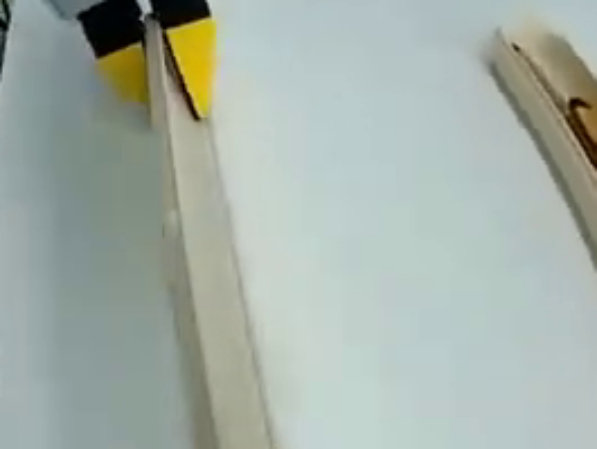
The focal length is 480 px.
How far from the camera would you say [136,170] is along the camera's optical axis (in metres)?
0.209

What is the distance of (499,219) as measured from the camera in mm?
197

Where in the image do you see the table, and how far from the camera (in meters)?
(424, 332), 0.167 meters

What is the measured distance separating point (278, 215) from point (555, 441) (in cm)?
14.0

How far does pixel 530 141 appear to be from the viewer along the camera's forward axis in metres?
0.226

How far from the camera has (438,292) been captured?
0.177m

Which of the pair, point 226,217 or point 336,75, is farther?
point 336,75

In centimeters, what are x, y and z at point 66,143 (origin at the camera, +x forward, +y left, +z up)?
(22.1, 11.5, 4.5)

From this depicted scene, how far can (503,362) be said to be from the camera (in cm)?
16.1

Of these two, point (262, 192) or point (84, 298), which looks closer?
point (84, 298)

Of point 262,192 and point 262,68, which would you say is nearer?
point 262,192

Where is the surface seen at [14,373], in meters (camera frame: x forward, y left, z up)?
(0.152, 0.108, -0.055)

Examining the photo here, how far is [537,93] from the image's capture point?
22.1 centimetres

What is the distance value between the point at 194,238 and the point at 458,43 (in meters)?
0.216

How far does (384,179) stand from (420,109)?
0.174 feet

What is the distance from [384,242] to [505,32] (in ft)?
0.558

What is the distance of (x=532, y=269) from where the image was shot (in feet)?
0.603

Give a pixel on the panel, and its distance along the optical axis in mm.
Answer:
(212, 265), 157 mm

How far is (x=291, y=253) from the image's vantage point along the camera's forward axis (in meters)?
0.185
